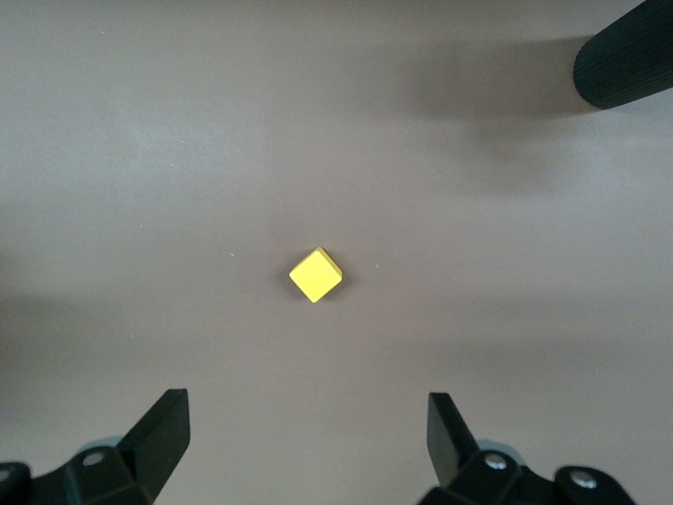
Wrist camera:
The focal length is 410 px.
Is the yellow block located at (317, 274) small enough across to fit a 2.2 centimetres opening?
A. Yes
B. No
B.
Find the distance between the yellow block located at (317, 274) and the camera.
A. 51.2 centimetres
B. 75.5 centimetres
A.
